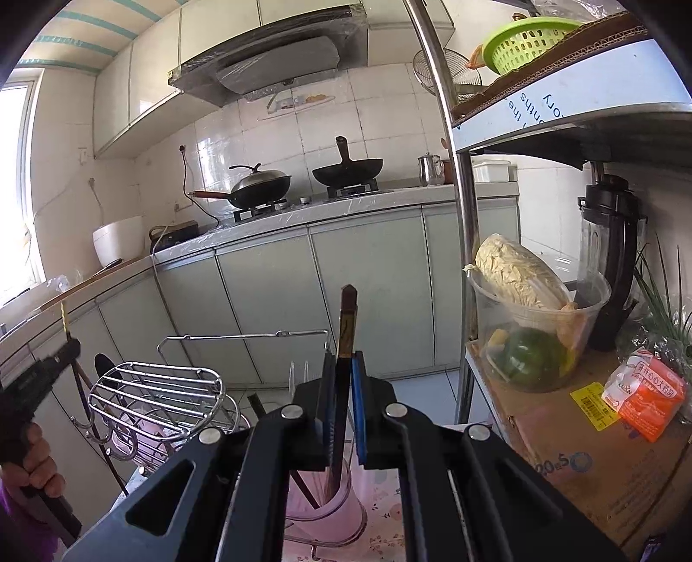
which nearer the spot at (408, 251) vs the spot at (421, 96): The spot at (408, 251).
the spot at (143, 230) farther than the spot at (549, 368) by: 80.8 centimetres.
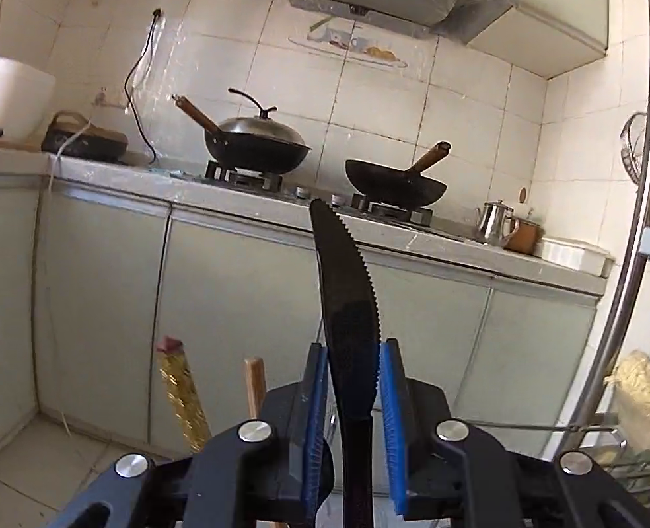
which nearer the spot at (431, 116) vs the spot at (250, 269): The spot at (250, 269).
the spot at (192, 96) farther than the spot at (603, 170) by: 31.9 centimetres.
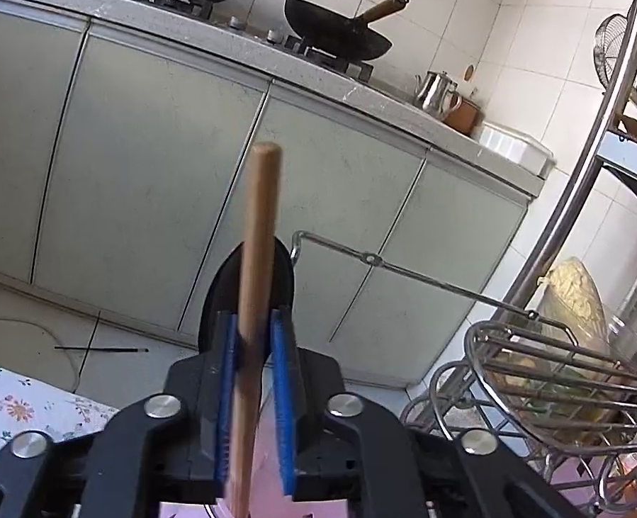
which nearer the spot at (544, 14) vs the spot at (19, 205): The spot at (19, 205).
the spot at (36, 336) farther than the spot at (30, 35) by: 22.6 centimetres.
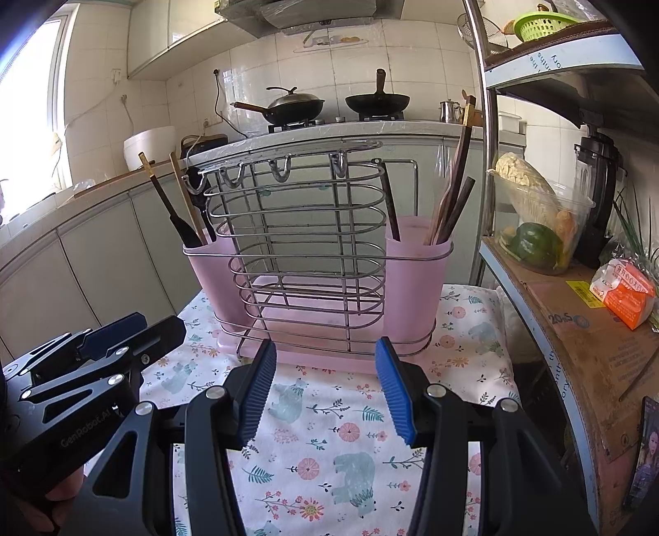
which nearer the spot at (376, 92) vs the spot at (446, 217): The spot at (446, 217).
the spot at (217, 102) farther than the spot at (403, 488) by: 112.5 centimetres.
